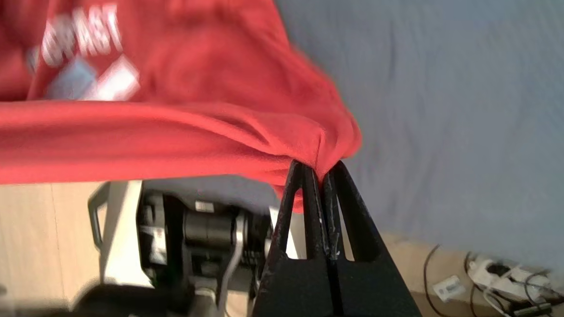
The distance separating the power strip seen at <505, 283> and the surface at <557, 124> is roughly 85.8 cm.
In this image, the surface at <54, 293> is behind the surface at <428, 64> by roughly 104.7 cm.
Of the power strip seen at <505, 283> and the surface at <513, 103>, the one with the larger depth is the power strip seen at <505, 283>.
Along the camera's viewing axis, the surface at <557, 124> is 24.0 cm out.
Between the surface at <54, 293> and the surface at <513, 103>, the distance is 164.1 cm.
The 3D distance between the surface at <428, 64> and the surface at <418, 58> comes to 0.9 cm.
